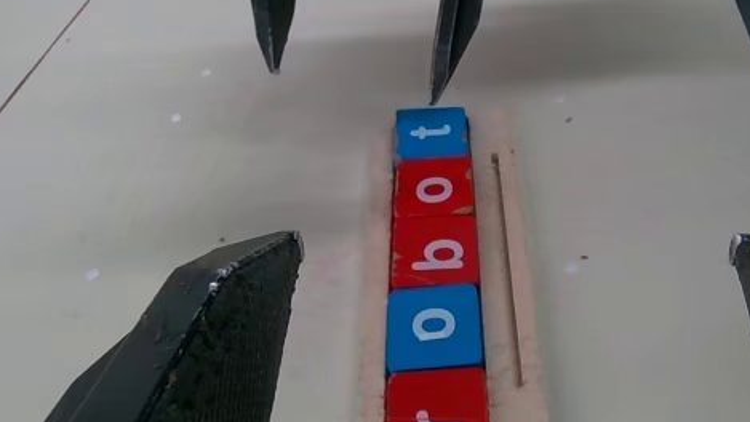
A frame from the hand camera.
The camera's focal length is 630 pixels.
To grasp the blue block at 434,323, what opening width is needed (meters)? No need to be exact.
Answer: Best guess: 0.03 m.
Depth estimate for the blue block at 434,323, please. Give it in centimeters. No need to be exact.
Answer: About 21 cm from the camera.
